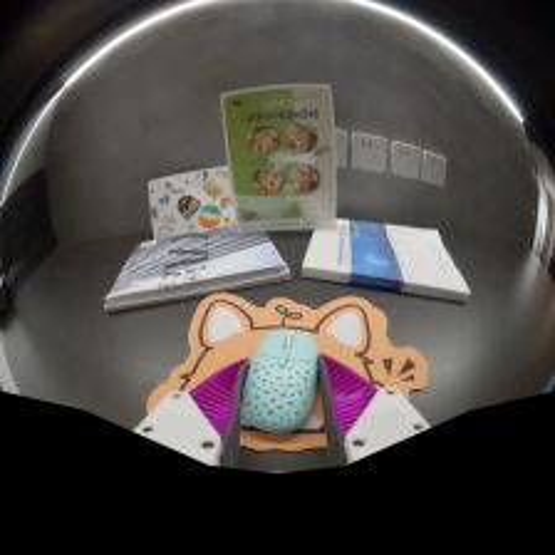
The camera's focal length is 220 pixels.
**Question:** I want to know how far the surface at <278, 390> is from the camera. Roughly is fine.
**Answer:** 0.13 m

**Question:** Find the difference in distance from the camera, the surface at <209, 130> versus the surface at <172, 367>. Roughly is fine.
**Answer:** 0.20 m

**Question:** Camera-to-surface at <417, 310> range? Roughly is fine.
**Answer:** 0.26 m

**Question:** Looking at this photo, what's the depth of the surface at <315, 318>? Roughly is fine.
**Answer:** 0.25 m

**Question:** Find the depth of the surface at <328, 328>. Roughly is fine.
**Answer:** 0.24 m

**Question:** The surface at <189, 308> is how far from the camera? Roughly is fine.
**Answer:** 0.27 m

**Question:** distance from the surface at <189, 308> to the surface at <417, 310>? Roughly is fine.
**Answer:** 0.32 m

